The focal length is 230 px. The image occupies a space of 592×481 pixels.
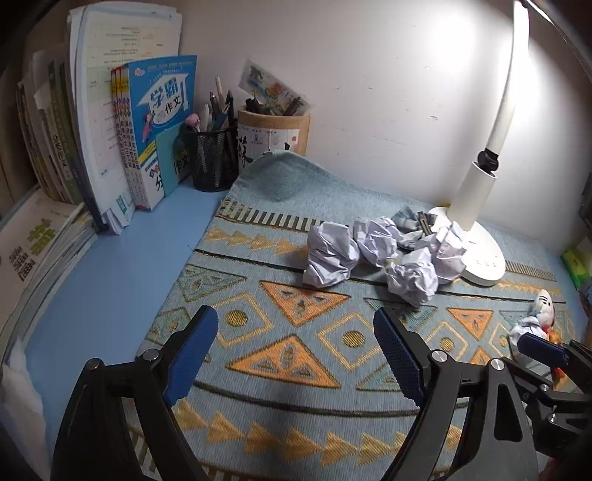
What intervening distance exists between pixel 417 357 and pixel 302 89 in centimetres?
33.0

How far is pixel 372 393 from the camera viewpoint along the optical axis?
0.139m

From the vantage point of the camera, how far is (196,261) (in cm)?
21.8

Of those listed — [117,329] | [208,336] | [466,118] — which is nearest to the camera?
[208,336]

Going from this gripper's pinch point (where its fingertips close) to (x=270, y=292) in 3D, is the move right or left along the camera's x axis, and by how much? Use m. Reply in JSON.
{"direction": "left", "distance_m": 0.021}

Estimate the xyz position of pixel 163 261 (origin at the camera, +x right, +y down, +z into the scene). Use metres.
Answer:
(-0.139, 0.016, 0.214)

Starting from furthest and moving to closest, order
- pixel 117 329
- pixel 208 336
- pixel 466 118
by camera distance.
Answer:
pixel 466 118, pixel 117 329, pixel 208 336

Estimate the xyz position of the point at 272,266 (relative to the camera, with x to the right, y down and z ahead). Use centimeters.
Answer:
(-2.1, 1.9, 22.3)

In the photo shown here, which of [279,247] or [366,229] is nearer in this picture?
[366,229]

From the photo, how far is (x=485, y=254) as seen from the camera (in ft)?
0.789

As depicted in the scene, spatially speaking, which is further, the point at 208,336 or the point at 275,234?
the point at 275,234

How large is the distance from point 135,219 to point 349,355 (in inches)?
12.16

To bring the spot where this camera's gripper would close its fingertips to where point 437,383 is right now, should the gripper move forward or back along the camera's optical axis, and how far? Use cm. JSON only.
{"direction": "back", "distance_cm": 7.8}

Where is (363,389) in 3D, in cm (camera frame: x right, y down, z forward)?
(5.3, 10.8, 14.2)

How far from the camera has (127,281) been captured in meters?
0.189

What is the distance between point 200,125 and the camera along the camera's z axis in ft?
0.814

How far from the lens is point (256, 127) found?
0.236 metres

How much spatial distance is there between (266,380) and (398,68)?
386 millimetres

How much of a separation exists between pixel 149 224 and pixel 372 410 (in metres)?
0.317

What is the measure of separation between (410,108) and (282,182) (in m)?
0.219

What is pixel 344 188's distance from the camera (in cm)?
33.3

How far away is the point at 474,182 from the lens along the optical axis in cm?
23.2

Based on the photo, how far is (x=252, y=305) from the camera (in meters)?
0.189

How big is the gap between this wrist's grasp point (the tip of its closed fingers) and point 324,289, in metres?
0.083

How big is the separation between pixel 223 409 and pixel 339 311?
0.416ft

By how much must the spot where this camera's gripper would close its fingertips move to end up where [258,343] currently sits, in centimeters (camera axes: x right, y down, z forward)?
(-2.7, 4.1, 3.5)

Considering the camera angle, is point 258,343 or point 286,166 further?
point 286,166
